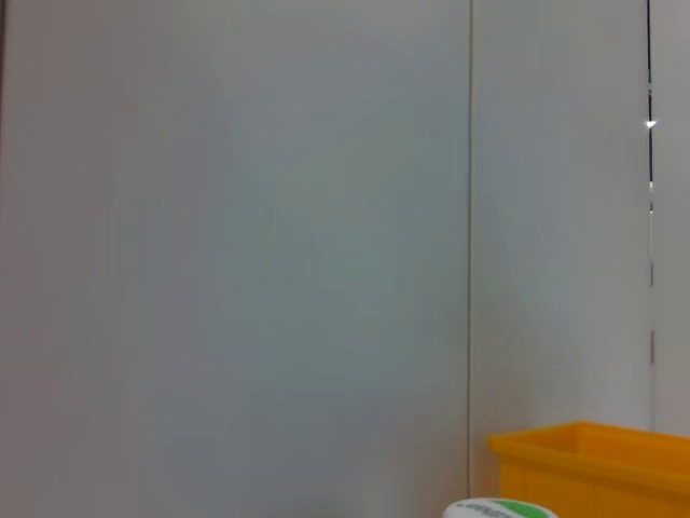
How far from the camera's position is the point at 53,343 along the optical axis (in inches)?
14.34

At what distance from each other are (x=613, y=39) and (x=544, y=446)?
20.52 inches

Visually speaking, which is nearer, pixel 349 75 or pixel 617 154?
pixel 349 75

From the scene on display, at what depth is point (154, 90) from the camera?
16.01 inches

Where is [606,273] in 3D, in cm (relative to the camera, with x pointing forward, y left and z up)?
(78.6, -31.9, -1.4)

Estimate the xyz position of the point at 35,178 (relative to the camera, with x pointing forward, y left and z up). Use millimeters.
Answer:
(361, 165, 45)

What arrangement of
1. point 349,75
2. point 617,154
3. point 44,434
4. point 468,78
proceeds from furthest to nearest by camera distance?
point 617,154, point 468,78, point 349,75, point 44,434

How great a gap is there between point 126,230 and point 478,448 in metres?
0.381

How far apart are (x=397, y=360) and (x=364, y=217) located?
0.121 m

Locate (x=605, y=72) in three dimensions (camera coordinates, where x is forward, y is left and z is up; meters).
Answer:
(0.802, -0.324, 0.229)

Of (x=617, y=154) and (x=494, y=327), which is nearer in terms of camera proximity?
(x=494, y=327)

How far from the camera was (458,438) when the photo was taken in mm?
585

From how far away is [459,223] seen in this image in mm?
599

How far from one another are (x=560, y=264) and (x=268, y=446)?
410mm

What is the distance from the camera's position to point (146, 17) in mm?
405

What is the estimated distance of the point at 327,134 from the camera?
1.627 feet

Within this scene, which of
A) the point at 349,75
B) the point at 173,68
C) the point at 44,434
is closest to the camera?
the point at 44,434

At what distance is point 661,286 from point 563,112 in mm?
291

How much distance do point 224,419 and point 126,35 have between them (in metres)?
0.247

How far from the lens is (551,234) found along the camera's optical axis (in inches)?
27.79

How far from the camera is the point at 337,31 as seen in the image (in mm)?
507

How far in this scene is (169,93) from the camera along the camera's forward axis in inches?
16.26

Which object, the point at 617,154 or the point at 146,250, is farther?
the point at 617,154
